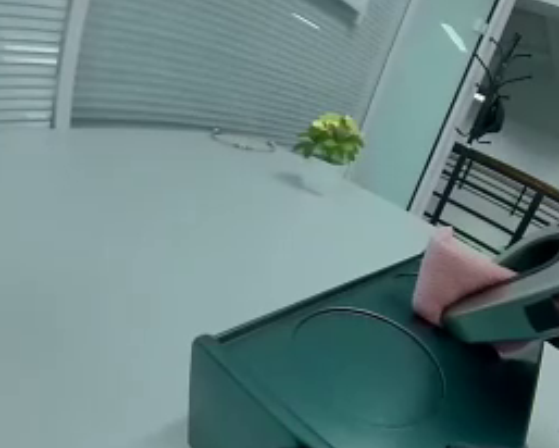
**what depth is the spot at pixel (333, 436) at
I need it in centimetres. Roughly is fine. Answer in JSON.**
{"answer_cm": 10}

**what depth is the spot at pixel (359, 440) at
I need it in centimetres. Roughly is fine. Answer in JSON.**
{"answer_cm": 10}

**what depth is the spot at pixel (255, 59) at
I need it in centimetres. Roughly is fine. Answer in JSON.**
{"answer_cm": 94}

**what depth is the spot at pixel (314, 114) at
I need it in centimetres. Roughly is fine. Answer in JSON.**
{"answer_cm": 119}

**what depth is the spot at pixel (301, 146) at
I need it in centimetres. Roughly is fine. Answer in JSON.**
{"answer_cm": 63}

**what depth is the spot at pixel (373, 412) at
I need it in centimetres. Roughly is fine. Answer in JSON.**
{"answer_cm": 11}

